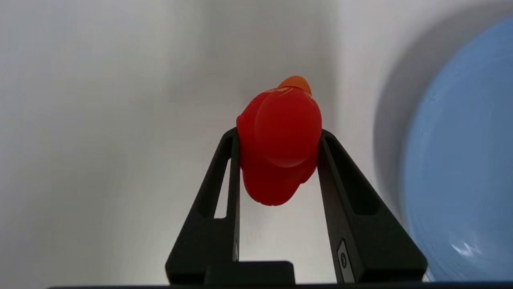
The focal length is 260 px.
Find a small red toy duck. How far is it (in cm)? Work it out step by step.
Pixel: (280, 119)
Edge pixels: (240, 145), (319, 137)
Size in pixels = sqrt((319 - 240)^2 + (145 - 137)^2) = 79 px
True size ≈ 3.3 cm
Distance = focal length * true size / size in pixels = 260 * 3.3 / 79 = 10.9 cm
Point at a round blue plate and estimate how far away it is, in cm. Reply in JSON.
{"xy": [457, 177], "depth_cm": 17.0}
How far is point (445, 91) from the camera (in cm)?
15.8
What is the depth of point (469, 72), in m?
0.16
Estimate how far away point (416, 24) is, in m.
0.17
